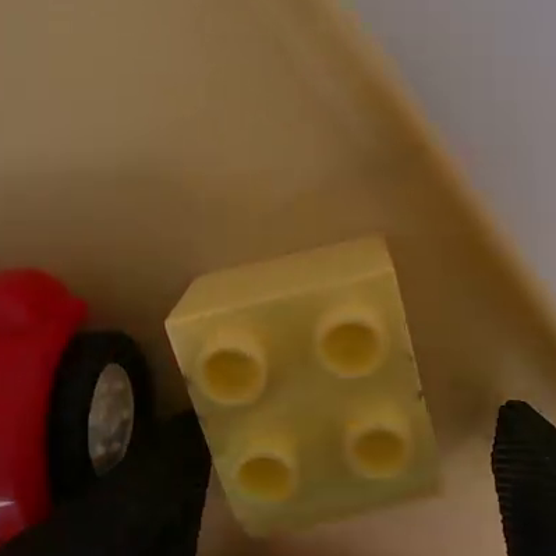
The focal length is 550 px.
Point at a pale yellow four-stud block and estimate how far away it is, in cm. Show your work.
Pixel: (308, 382)
Opposite edges: (271, 261), (333, 520)
Size in the image = sqrt((333 - 271)**2 + (520 - 261)**2) = 266 px
Physical size ~ 4.0 cm
Distance = focal length * physical size / size in the image = 550 * 4.0 / 266 = 8.3 cm
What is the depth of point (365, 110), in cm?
8.6
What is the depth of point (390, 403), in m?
0.077
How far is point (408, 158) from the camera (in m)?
0.088
